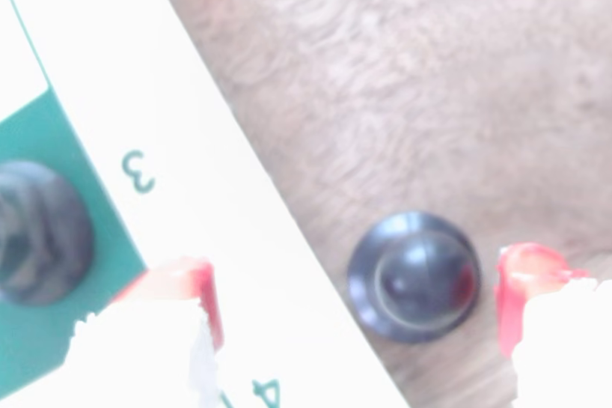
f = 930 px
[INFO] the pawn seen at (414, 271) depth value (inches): 4.2
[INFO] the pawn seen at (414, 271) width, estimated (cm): 1.6
